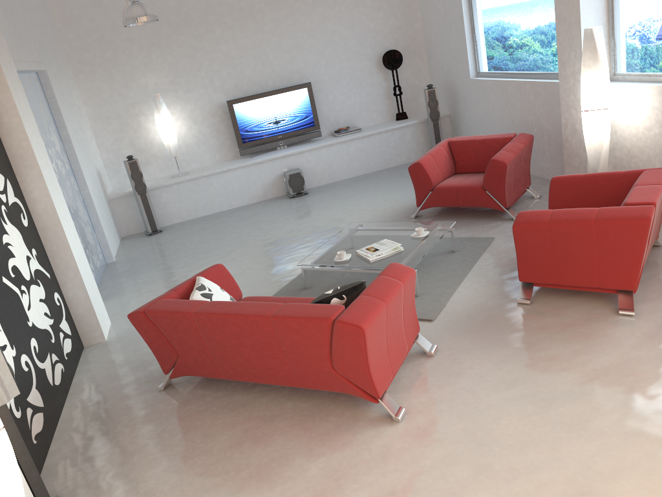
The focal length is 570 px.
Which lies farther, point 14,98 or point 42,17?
point 42,17

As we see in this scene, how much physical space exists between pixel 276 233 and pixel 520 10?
4.05 m

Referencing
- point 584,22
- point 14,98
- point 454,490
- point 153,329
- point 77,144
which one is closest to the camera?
point 454,490

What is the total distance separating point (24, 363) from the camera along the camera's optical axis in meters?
3.84

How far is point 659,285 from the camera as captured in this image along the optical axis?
424cm

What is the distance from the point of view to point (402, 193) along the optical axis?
787 centimetres

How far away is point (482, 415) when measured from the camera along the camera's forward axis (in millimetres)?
3294

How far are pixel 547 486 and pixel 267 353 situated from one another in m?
1.72

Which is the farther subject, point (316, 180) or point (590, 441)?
point (316, 180)

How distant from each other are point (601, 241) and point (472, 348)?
45.2 inches

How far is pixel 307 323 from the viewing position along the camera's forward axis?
325 cm

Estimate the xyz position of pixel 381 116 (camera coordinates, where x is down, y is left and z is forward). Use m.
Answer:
(-2.24, -0.86, 9.75)

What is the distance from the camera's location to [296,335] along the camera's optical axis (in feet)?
11.0

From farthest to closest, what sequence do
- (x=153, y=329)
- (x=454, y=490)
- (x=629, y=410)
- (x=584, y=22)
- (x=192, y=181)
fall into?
(x=192, y=181) > (x=584, y=22) > (x=153, y=329) > (x=629, y=410) > (x=454, y=490)

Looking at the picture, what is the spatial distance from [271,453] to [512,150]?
13.8 ft

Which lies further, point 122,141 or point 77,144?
point 122,141

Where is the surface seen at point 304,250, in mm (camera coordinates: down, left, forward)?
(26, 304, 6493)

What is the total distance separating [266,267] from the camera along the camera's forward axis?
6234mm

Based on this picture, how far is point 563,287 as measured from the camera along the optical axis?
4.27 meters

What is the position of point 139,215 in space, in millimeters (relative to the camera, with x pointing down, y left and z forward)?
(-502, 2892, 8649)

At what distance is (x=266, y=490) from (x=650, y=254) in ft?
11.9

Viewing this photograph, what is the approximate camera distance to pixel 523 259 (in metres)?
4.35

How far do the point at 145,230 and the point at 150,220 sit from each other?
0.41 metres
